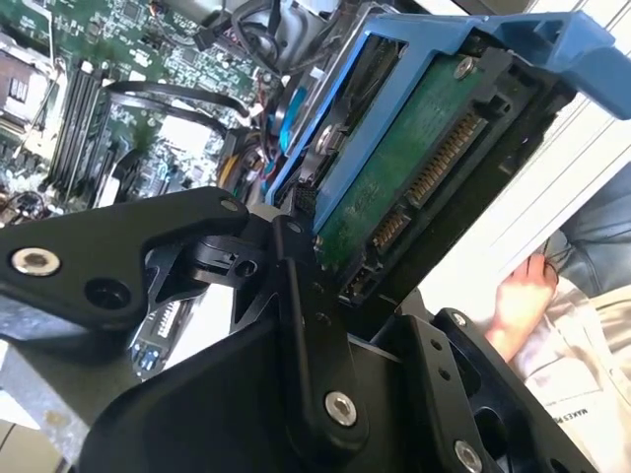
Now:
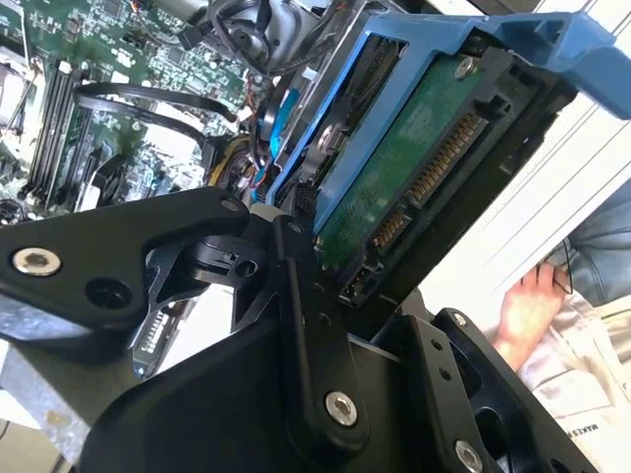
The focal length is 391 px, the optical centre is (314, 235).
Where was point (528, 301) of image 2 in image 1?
[520, 291]
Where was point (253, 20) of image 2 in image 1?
[264, 23]
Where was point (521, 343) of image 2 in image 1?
[514, 332]
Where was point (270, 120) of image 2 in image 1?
[281, 116]
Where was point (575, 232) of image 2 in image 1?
[568, 225]
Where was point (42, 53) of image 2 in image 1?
[65, 54]
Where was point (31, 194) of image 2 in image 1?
[51, 187]
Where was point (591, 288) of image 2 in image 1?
[586, 280]
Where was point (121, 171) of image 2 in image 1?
[137, 165]
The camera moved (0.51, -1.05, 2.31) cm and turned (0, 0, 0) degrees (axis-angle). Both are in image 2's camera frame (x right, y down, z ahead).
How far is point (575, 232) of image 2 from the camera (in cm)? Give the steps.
Same point in image 1: (568, 225)
Lens distortion: small
Corrected for the turn = (568, 225) rotated by (0, 0, 0) degrees = (568, 225)
Disparity in x = 568 − 575 = -7 px, too small to triangulate
Depth ≈ 74.7 cm
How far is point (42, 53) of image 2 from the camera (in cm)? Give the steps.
Same point in image 1: (65, 54)
Lens distortion: small
Corrected for the turn = (65, 54) rotated by (0, 0, 0) degrees = (65, 54)
Disparity in x = 65 − 42 = 23 px
Pixels from centre = 65 − 314 = -249 px
Depth = (focal length × move right − pixels from centre × move ahead) ÷ disparity = (391 × 0.51 − (-249) × 2.31) ÷ 23 = (199.41 − (-575.19)) ÷ 23 = 774.6 ÷ 23 = 33.7 cm
